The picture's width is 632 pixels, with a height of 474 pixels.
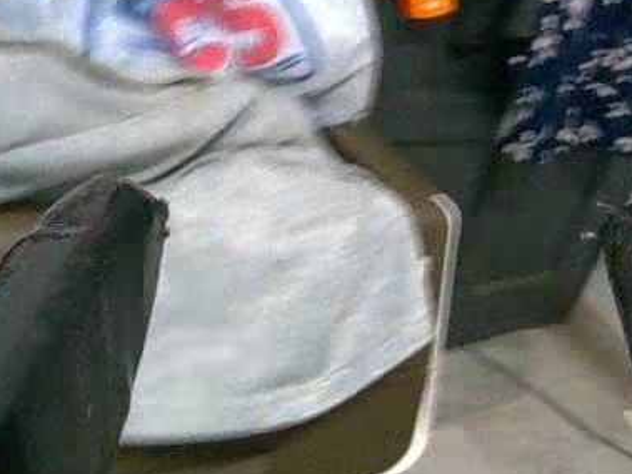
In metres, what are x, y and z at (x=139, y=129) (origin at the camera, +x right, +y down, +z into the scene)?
(-0.087, -0.053, 0.333)

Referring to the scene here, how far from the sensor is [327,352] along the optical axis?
0.360 meters

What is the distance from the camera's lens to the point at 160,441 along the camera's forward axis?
33.9cm

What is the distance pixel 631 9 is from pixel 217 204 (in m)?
0.884

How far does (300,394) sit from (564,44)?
751mm

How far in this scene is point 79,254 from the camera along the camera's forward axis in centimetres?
7.4

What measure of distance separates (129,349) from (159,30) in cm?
36.1

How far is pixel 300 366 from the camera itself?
355mm

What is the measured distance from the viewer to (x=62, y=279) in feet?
0.229

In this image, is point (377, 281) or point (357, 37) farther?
point (357, 37)

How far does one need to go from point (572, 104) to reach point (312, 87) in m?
0.660

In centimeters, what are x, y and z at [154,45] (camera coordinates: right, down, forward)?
(-10.1, -11.9, 41.5)

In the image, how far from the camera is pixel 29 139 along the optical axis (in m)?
0.298

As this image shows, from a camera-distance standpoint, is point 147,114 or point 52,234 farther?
point 147,114

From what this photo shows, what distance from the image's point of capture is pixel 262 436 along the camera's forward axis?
1.316 feet

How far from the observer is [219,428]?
342mm

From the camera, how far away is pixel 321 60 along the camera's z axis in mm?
453

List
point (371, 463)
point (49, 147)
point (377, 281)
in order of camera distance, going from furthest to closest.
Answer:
point (371, 463)
point (377, 281)
point (49, 147)

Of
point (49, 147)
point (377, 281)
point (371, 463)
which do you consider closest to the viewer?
point (49, 147)

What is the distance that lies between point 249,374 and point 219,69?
189 millimetres

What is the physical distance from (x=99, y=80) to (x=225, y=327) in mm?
136

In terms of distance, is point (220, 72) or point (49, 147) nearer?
point (49, 147)

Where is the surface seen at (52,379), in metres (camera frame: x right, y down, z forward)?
(-0.025, 0.013, 0.065)
